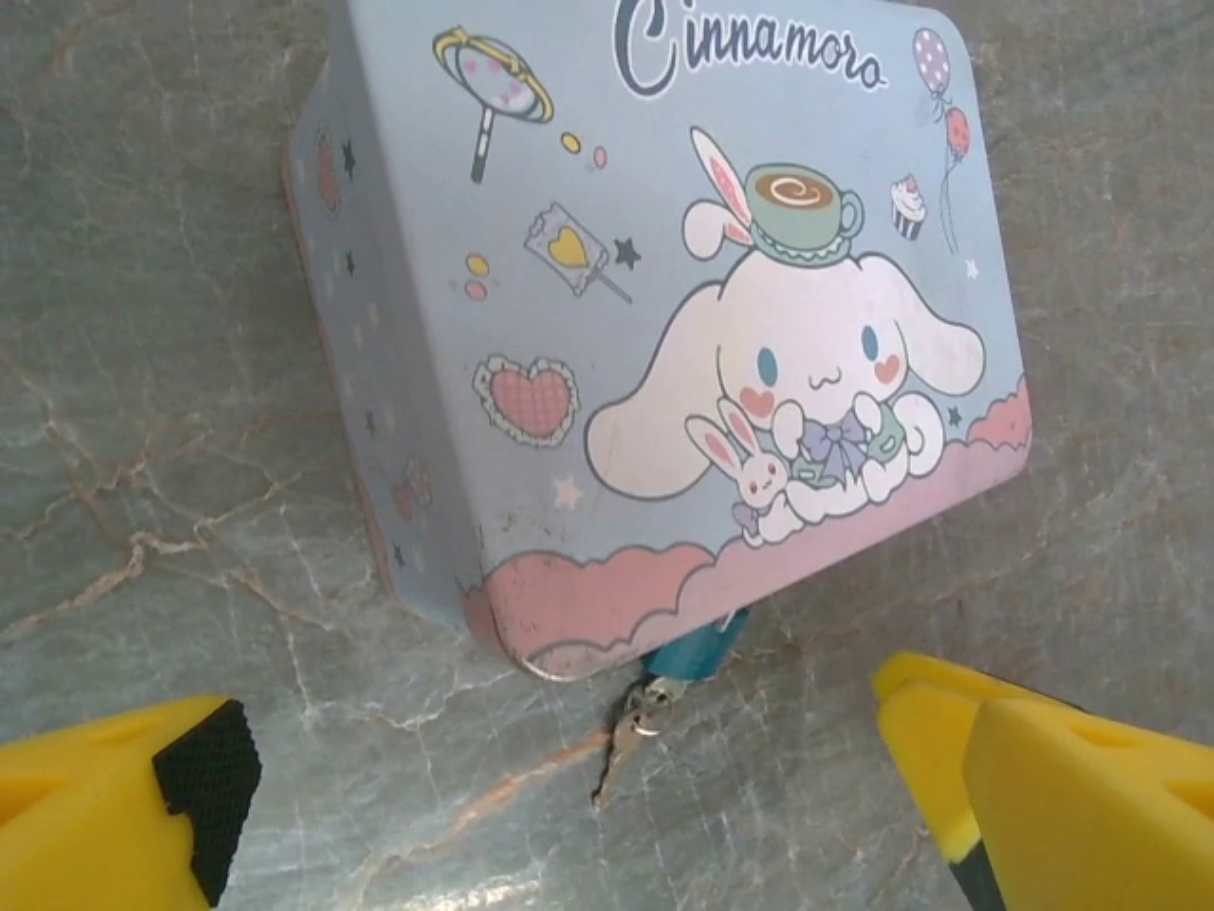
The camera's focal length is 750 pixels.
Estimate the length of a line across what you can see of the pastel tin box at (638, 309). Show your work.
True size ≈ 18.2 cm
Edges: (330, 361), (1000, 248)
Apparent size = sqrt((1000 - 330)^2 + (361 - 248)^2) = 679 px
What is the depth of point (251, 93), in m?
0.176
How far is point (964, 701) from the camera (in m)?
0.172
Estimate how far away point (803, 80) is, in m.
0.167
